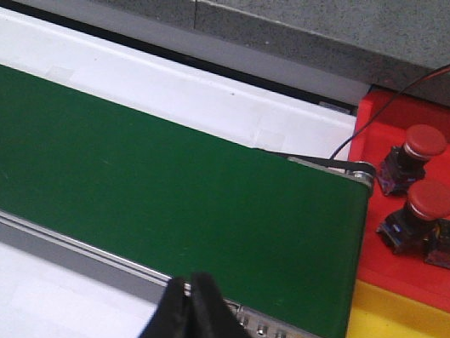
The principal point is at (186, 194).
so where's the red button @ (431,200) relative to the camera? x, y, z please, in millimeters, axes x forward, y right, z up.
356, 207, -5
